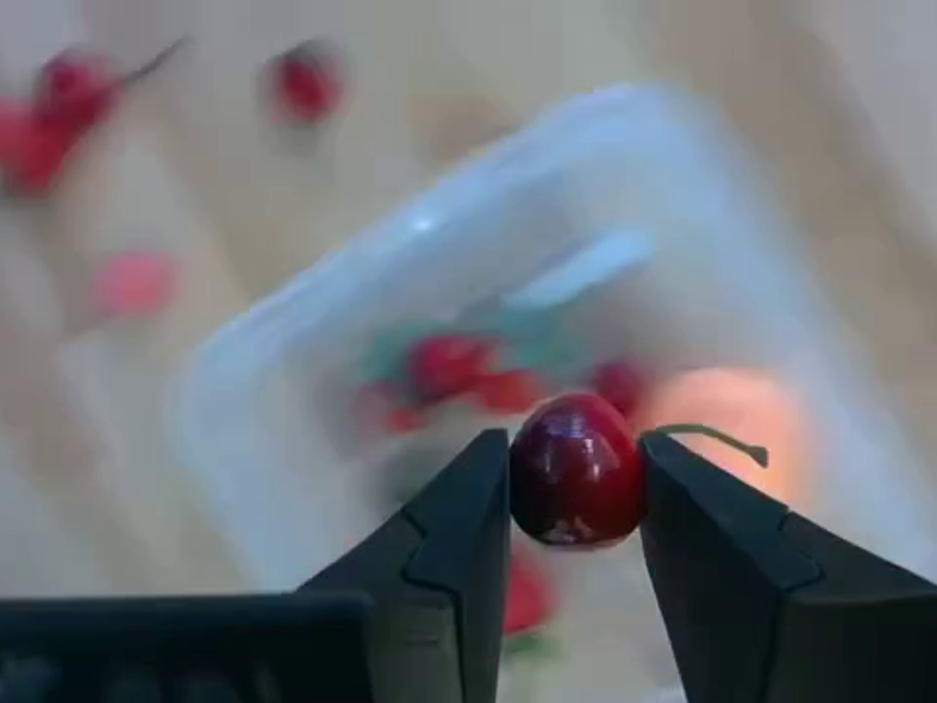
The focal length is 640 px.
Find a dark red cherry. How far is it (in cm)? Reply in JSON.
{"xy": [574, 452], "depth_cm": 9.5}
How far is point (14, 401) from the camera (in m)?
0.28
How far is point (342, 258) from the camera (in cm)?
25.2
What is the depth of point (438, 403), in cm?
25.3
